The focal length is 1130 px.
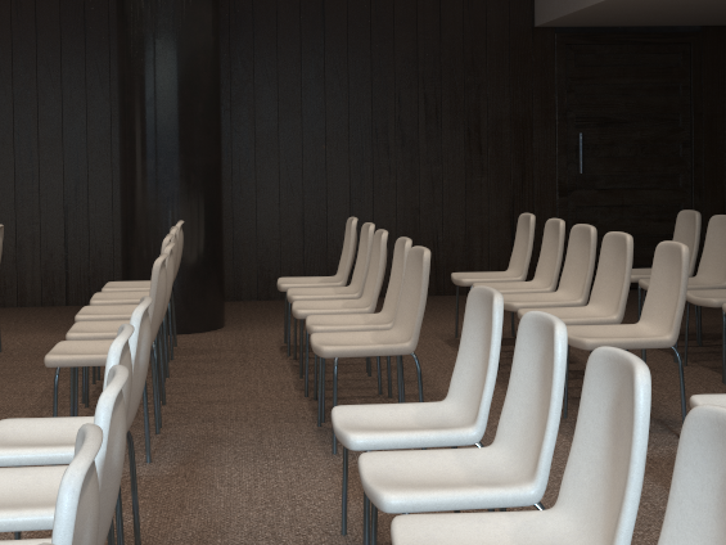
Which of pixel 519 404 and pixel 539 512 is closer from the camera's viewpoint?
pixel 539 512

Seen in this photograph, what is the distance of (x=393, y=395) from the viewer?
635 centimetres

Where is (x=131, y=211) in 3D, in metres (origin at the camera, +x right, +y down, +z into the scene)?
(-1.74, -0.46, 8.39)

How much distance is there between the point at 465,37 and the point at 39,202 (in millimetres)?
4132

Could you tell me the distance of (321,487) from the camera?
4655mm

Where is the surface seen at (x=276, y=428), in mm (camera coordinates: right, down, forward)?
(-427, 762, 5612)

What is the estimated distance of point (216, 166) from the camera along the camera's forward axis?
28.0 feet

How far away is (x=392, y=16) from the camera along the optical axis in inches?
399

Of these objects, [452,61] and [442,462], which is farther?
[452,61]

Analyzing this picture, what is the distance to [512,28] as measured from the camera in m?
10.3

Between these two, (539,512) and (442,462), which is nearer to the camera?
(539,512)

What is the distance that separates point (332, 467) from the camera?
195 inches

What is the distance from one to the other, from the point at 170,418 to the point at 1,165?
4840mm

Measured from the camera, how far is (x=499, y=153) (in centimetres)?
1039

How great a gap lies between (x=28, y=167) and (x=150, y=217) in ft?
6.95

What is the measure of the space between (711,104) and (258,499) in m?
7.54

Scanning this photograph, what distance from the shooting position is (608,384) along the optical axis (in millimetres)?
2730

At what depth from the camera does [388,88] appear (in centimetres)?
1019

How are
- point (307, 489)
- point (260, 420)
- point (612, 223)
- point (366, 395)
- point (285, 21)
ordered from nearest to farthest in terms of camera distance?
point (307, 489), point (260, 420), point (366, 395), point (285, 21), point (612, 223)

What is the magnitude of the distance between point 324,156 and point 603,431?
761 cm

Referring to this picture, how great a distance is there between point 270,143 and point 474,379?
21.2 ft

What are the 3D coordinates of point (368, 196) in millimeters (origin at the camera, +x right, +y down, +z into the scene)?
(44, -702, 10265)

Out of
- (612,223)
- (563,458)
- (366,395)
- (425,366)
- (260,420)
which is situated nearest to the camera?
(563,458)
